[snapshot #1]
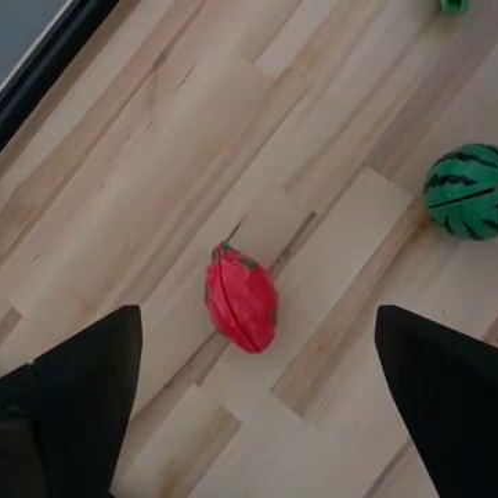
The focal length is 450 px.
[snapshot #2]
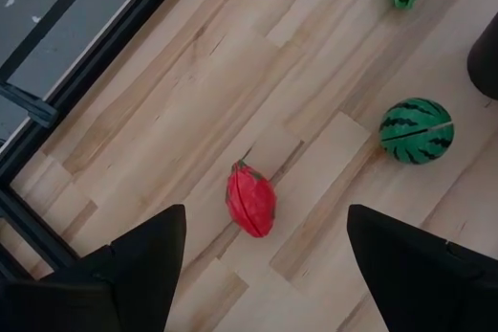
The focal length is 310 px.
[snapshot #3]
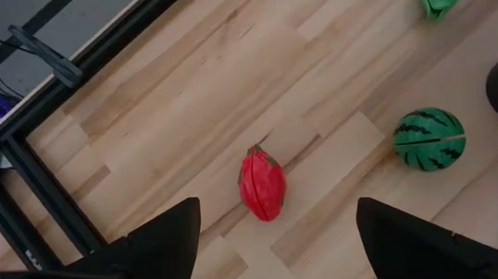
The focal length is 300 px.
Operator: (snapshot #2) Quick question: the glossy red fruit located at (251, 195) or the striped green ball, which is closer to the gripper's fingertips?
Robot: glossy red fruit
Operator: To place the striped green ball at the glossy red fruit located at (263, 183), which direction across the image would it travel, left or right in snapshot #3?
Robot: left
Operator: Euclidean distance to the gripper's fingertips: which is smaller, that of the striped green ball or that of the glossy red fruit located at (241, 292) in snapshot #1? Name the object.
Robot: glossy red fruit
